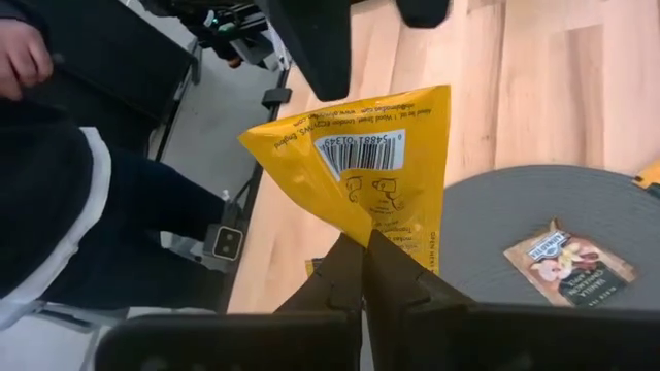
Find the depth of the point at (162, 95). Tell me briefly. The camera is 88.3 inches from the point at (162, 95).
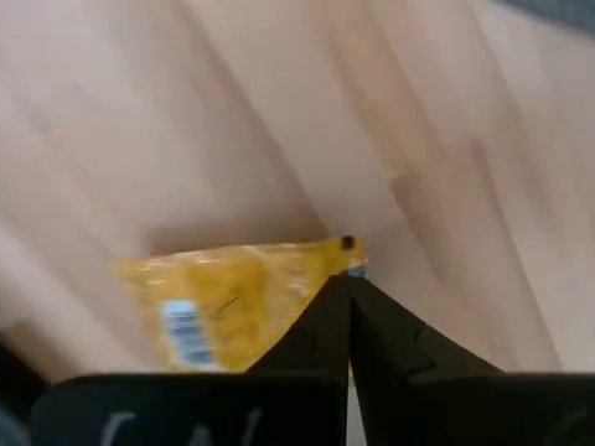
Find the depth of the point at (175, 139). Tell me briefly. The camera is 4.5 inches from the point at (175, 139).
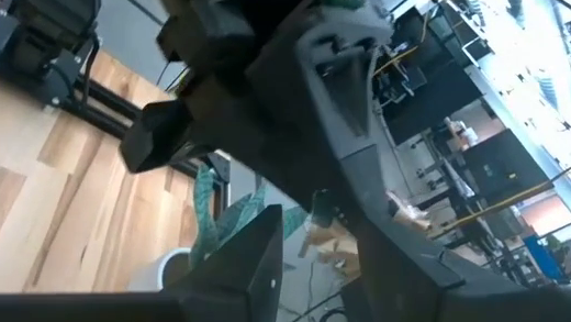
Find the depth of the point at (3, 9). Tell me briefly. The camera is 20.1 inches from the point at (3, 9).
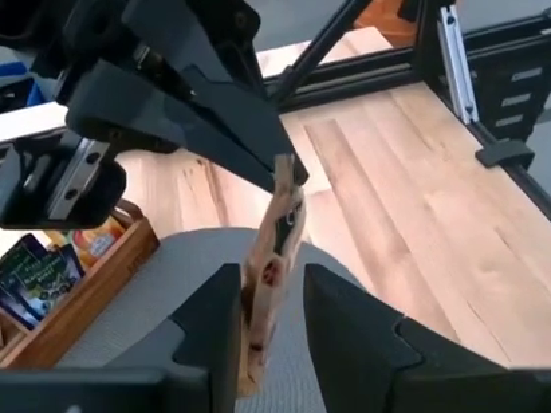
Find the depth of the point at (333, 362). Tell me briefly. The camera is 3.4 inches from the point at (333, 362).
